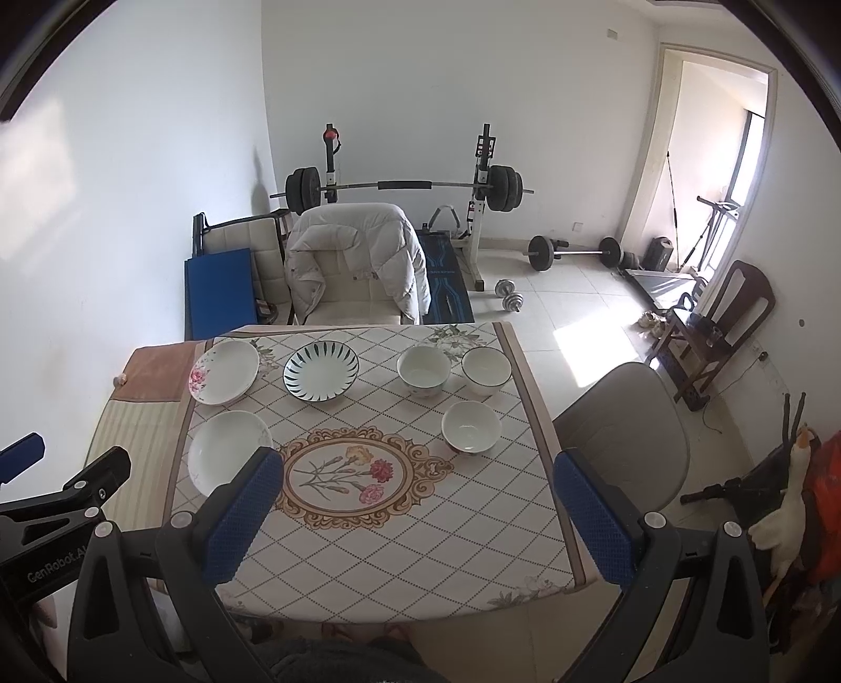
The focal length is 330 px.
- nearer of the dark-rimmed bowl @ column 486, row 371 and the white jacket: The dark-rimmed bowl
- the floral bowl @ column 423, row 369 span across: 120 mm
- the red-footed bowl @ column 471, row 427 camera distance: 661 mm
